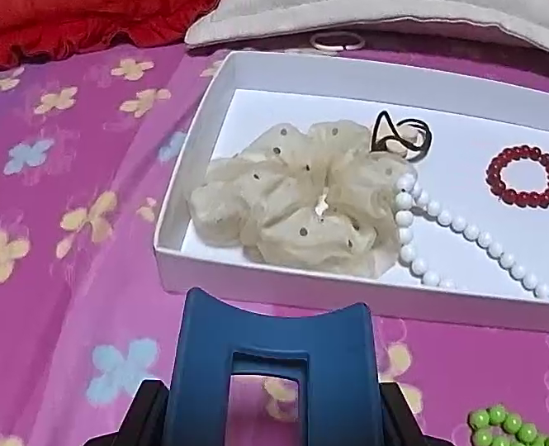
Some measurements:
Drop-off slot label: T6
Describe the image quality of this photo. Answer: The photo is well lit but slightly soft and grainy.
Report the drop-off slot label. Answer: T6
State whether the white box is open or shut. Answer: Open
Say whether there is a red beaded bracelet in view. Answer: Yes, there is.
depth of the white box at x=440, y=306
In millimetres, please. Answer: 234
